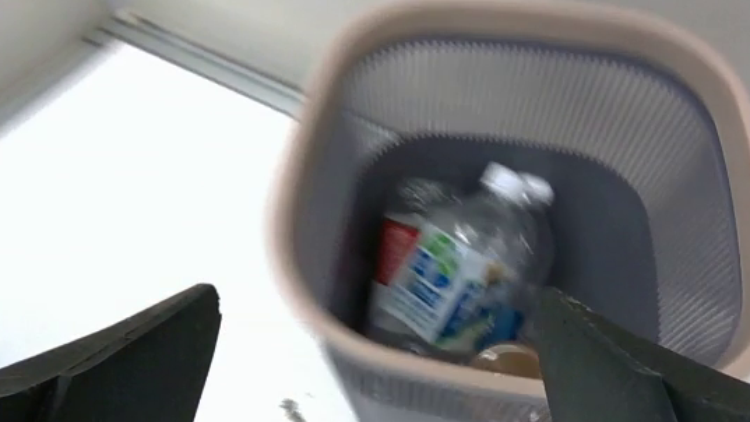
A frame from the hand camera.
Which answer, left or right, is the true side of the gripper where the bottle near x=468, y=263 sits in the camera view?
Answer: right
Of the two sideways gaps around the bin near x=601, y=99, is the gap to the left border the smaller one?
Answer: no
